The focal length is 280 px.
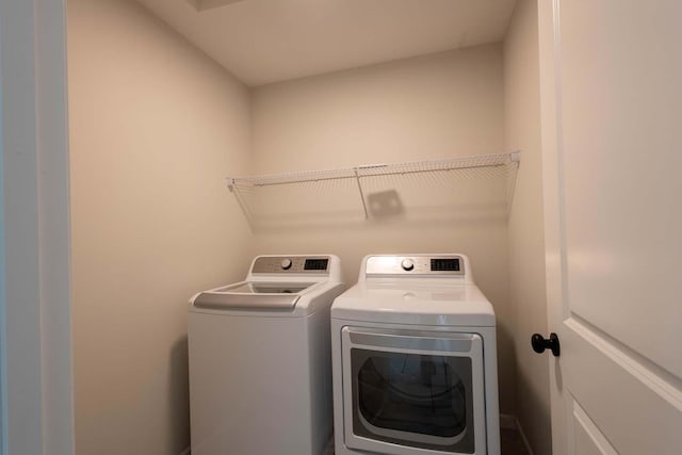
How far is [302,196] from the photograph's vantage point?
2.16 metres

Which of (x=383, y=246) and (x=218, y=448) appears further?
(x=383, y=246)

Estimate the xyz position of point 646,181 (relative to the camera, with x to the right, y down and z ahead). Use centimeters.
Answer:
(49, -7, 45)

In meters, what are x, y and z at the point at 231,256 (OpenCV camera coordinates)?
(-0.78, 0.20, 2.00)

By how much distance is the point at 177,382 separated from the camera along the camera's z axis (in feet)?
5.05

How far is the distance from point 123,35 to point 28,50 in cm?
133

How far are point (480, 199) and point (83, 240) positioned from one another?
6.81ft

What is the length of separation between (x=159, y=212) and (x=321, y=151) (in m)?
1.15

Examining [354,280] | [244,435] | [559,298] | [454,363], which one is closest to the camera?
[559,298]

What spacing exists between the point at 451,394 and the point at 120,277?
1530 mm

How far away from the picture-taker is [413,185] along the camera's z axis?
194 centimetres

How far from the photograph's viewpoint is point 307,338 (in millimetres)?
1272

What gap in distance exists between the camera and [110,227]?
123 cm

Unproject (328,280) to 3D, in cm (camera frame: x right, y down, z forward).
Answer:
(-8, 33, 175)

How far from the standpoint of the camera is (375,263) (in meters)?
1.78

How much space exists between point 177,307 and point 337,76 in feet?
6.19

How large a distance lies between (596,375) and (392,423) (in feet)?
2.94

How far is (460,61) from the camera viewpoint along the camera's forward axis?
187 centimetres

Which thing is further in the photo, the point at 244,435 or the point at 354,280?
the point at 354,280

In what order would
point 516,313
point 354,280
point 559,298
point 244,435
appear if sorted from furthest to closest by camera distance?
point 354,280, point 516,313, point 244,435, point 559,298

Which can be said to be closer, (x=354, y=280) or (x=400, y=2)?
(x=400, y=2)

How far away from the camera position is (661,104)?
416mm

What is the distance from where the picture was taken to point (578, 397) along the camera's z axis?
2.22ft
